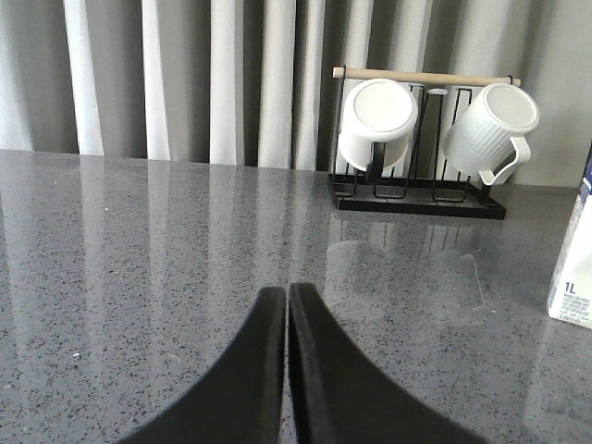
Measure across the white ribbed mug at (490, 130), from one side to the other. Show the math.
True size: about 9.4 cm
Edges: (466, 110), (526, 161)
Apparent size = sqrt((526 - 466)^2 + (161 - 110)^2) = 79 px
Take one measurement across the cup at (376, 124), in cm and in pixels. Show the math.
True size: about 8.4 cm
Edges: (342, 119), (412, 131)
Apparent size = sqrt((412 - 342)^2 + (131 - 119)^2) = 71 px
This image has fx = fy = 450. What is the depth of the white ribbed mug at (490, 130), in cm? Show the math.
Distance from the camera = focal length * true size / apparent size = 450 * 9.4 / 79 = 53.5 cm
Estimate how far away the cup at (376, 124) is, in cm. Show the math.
Distance from the camera = focal length * true size / apparent size = 450 * 8.4 / 71 = 53.2 cm
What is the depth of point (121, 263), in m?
0.42
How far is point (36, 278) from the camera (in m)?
0.39
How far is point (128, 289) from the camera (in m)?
0.38
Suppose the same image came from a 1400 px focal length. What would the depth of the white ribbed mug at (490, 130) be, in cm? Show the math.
Distance from the camera = focal length * true size / apparent size = 1400 * 9.4 / 79 = 166.6 cm
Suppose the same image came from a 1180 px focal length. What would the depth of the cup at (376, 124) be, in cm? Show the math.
Distance from the camera = focal length * true size / apparent size = 1180 * 8.4 / 71 = 139.6 cm
